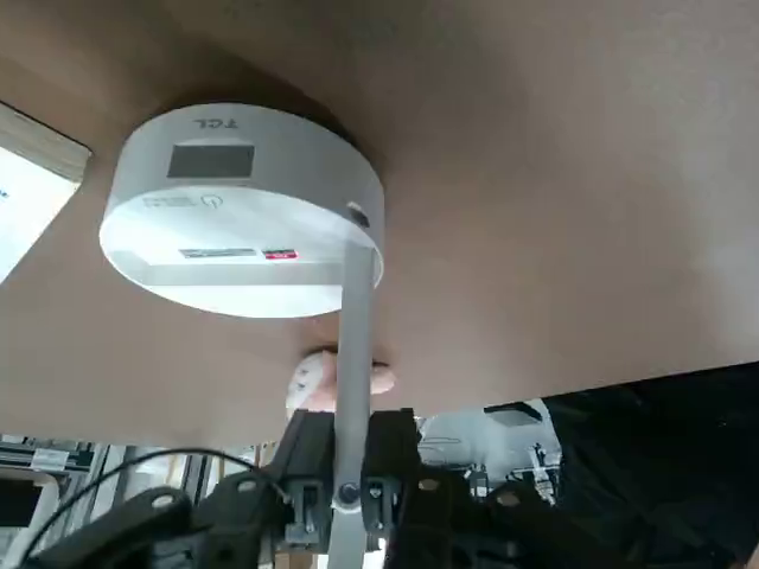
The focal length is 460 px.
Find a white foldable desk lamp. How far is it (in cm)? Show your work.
Location: (244, 212)
Endpoints: (106, 210), (383, 210)
Apparent size = 383 - 106 = 277 px
True size ≈ 10.5 cm
Depth = focal length × true size / apparent size = 460 × 10.5 / 277 = 17.4 cm
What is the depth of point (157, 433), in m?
0.745
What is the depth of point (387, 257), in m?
0.278
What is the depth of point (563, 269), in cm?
28.7
